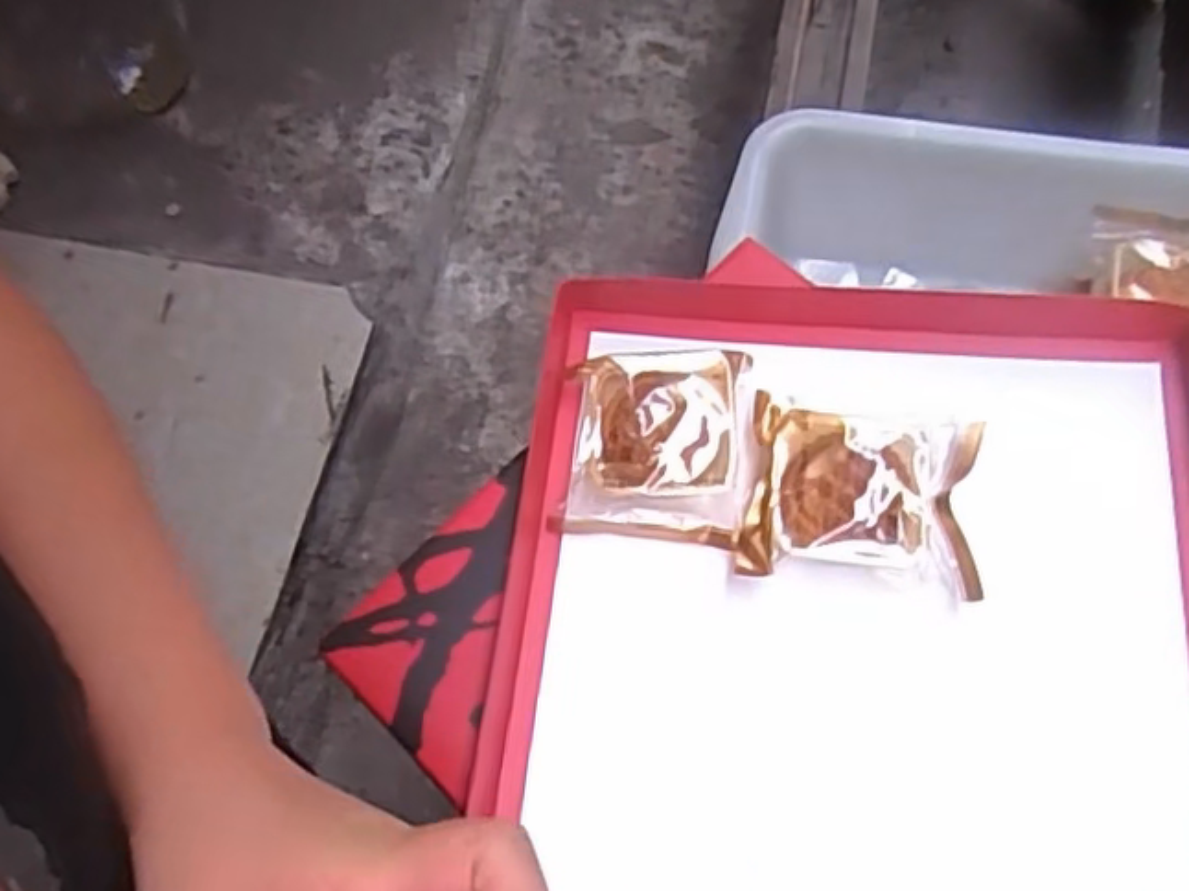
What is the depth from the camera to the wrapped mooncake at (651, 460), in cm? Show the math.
Edge pixels: (651, 350), (652, 539)
True span across the view ≈ 10.2 cm
Span in the image = sqrt((652 - 651)^2 + (539 - 350)^2) = 189 px
Focal length ≈ 1070 px
Depth = focal length * true span / span in the image = 1070 * 10.2 / 189 = 57.7 cm
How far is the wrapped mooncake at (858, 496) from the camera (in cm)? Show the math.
Edge pixels: (731, 549), (981, 578)
True span across the view ≈ 12.9 cm
Span in the image = sqrt((981 - 731)^2 + (578 - 549)^2) = 252 px
Depth = focal length * true span / span in the image = 1070 * 12.9 / 252 = 54.8 cm
